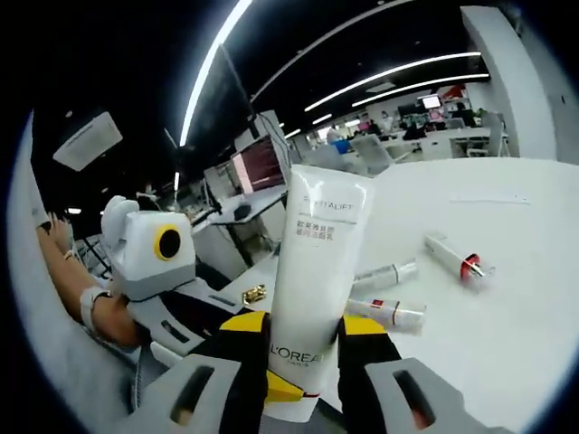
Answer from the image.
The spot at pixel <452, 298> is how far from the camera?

around 20.1 cm

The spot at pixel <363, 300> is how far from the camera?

around 25.5 cm

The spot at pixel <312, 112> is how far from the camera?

around 509.2 cm

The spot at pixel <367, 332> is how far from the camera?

around 7.8 cm

